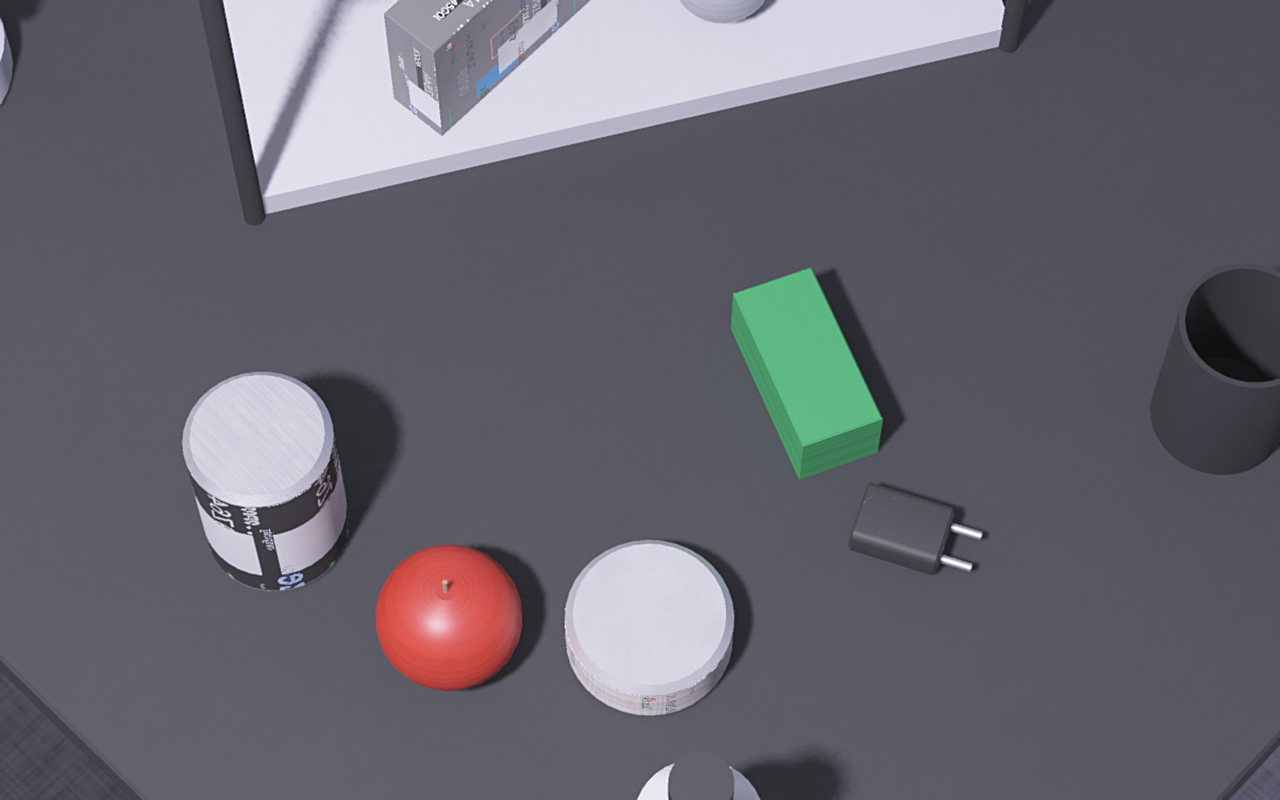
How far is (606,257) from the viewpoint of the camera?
1.743 metres

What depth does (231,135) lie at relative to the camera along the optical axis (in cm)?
166.9

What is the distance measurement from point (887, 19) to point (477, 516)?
373mm

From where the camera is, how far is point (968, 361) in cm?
171.5

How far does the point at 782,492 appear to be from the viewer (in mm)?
1679

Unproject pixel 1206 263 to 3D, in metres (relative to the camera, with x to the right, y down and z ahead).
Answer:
(0.308, -0.074, 1.743)

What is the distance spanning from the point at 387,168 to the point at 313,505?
0.802 ft

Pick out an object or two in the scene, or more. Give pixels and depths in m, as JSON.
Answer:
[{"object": "can", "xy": [267, 480], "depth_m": 1.559}, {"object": "plug", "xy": [905, 530], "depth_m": 1.647}]

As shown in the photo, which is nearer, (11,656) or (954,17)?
(11,656)

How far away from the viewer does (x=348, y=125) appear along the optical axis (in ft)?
5.775

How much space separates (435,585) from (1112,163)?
0.465 meters

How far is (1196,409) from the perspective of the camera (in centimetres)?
163.5

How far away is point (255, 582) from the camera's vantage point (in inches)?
64.61

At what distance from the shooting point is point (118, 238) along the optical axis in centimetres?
174.7

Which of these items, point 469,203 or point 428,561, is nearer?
point 428,561

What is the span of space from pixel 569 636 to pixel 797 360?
0.630 ft

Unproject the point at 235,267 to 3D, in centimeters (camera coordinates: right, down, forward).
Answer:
(-21.9, -7.2, 173.9)
